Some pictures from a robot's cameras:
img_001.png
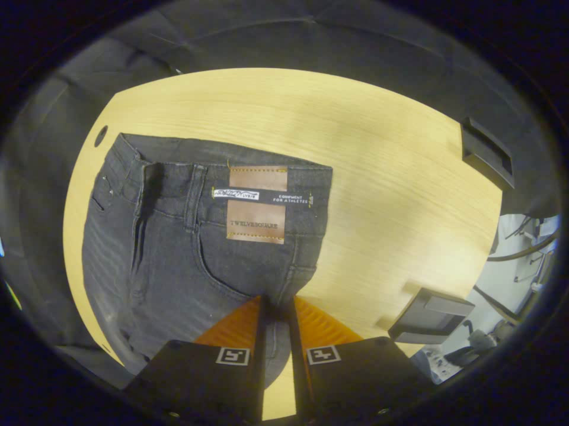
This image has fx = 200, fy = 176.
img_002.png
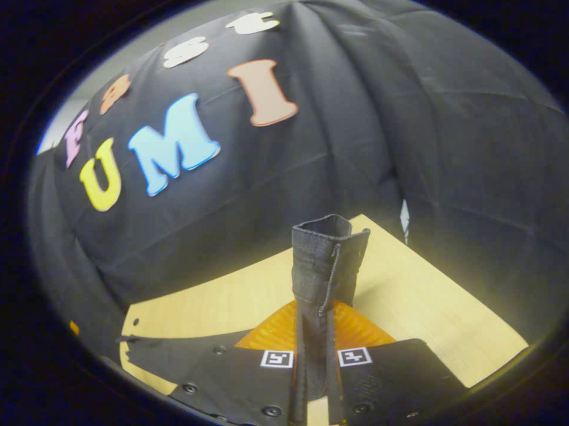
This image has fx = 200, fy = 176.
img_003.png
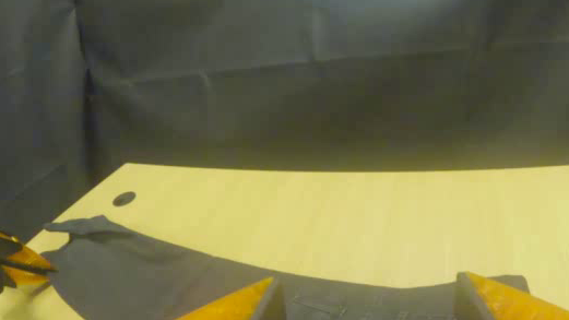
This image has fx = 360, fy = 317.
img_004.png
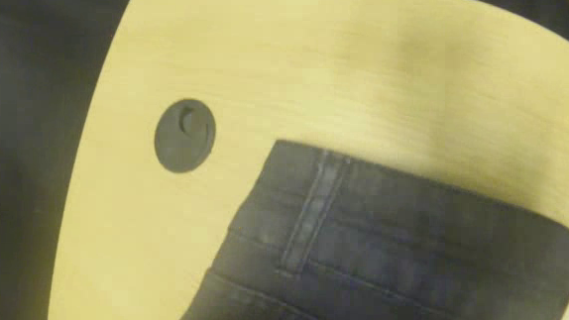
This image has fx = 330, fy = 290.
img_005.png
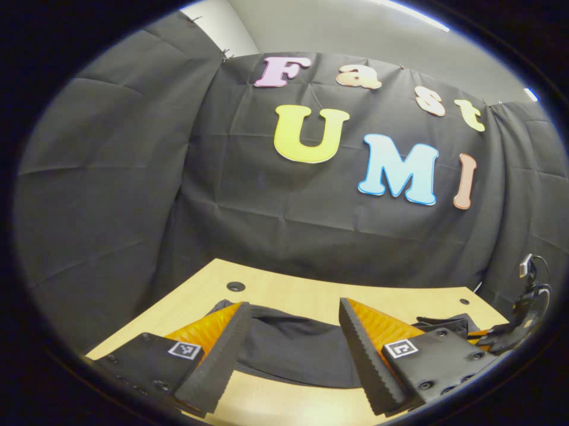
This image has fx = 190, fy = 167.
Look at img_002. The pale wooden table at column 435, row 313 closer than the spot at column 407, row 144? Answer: yes
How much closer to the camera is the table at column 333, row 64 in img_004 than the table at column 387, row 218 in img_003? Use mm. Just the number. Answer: 307
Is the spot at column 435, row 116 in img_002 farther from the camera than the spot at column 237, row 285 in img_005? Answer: no
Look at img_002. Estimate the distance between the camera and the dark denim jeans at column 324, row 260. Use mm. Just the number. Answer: 111
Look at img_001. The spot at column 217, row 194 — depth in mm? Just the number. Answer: 135
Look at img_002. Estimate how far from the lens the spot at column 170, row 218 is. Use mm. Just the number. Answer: 623
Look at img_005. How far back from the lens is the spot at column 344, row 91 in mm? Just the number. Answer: 773
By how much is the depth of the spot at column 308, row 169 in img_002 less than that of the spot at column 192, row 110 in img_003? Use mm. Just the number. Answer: 290
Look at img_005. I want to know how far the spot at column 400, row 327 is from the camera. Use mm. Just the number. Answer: 73
